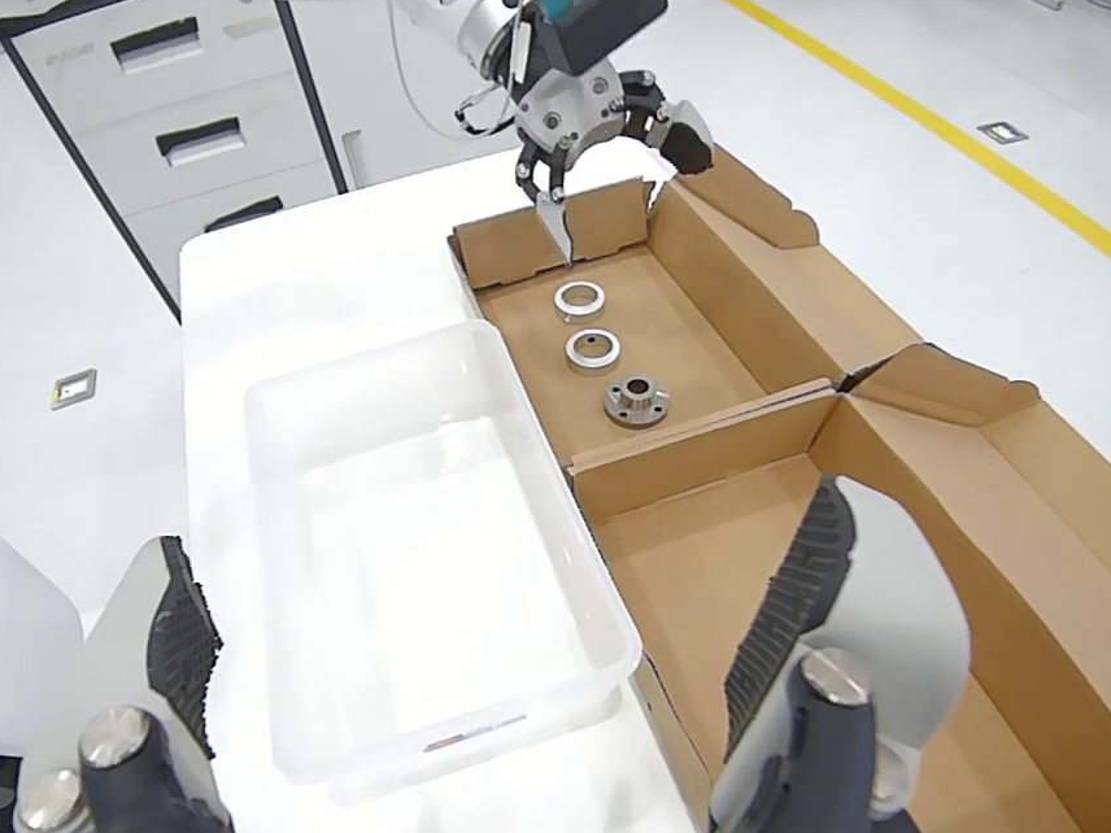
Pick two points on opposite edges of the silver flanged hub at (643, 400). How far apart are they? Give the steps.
Physical size ≈ 5.4 cm
Edge pixels: (605, 400), (669, 400)
Size in pixels = 669 - 605 = 64 px
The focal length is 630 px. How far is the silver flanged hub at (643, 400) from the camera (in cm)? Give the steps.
Distance from the camera = focal length · physical size / size in pixels = 630 · 5.4 / 64 = 53.2 cm
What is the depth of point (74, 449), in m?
1.452
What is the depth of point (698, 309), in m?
0.609
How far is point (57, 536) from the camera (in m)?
1.319
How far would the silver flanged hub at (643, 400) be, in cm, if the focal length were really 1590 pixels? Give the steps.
Distance from the camera = focal length · physical size / size in pixels = 1590 · 5.4 / 64 = 134.2 cm
